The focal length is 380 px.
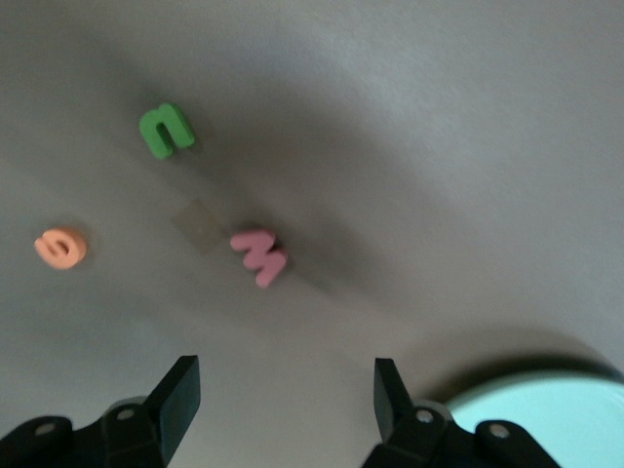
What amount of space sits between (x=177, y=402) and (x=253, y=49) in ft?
0.545

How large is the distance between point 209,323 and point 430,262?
14.8cm

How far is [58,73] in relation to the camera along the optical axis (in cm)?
20.1

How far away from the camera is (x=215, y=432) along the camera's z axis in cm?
28.4

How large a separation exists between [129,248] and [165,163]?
61mm

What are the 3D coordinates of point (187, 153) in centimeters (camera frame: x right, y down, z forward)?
(-7.1, -4.6, 21.2)

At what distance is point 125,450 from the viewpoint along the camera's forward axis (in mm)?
92

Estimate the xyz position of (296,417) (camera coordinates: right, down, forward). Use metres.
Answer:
(-0.013, 0.133, 0.274)

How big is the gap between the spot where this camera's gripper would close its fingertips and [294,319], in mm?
82

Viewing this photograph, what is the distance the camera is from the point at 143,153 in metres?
0.213

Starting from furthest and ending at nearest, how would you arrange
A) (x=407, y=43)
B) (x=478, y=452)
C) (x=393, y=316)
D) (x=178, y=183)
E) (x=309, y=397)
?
1. (x=309, y=397)
2. (x=393, y=316)
3. (x=178, y=183)
4. (x=407, y=43)
5. (x=478, y=452)

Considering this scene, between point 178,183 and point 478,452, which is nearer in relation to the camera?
point 478,452

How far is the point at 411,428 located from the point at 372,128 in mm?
148

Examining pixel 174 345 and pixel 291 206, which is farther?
pixel 174 345

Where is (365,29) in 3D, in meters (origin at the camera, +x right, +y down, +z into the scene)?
(0.025, -0.102, 0.186)

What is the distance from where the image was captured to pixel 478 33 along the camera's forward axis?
0.184 metres

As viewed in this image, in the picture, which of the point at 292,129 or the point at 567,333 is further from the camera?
the point at 567,333

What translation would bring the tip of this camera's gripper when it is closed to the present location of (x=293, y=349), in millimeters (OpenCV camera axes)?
(-3, 17, 90)

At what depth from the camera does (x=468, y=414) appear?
0.838ft

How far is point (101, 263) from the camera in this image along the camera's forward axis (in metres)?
0.239

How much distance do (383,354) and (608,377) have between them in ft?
0.490

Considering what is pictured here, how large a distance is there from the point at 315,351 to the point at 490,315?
11.5cm

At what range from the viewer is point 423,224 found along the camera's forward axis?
0.720 feet

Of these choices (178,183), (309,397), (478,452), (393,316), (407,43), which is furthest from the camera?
(309,397)

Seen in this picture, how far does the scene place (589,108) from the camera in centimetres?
19.4

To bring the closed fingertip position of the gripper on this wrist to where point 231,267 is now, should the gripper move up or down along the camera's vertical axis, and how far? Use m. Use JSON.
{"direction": "up", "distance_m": 0.040}

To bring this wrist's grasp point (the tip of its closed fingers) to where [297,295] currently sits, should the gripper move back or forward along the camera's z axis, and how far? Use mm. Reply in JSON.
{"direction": "forward", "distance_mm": 76}
